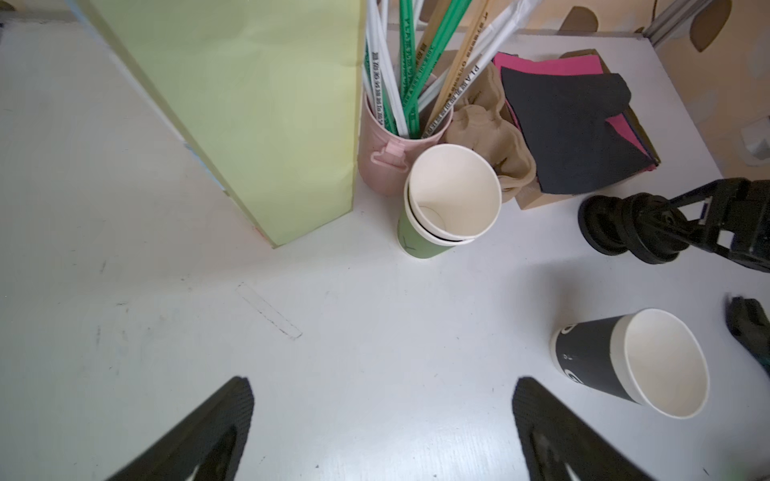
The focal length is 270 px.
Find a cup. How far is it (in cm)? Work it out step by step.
Location: (621, 361)
Edges: (618, 397), (651, 309)
Size in the image = √((651 - 618)² + (397 - 309)²) = 94 px
Real size ≈ 8.6 cm
Distance = focal length × real size / size in the image = 270 × 8.6 / 94 = 24.7 cm
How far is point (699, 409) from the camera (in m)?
0.235
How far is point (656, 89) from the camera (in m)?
0.527
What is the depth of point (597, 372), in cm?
27.5
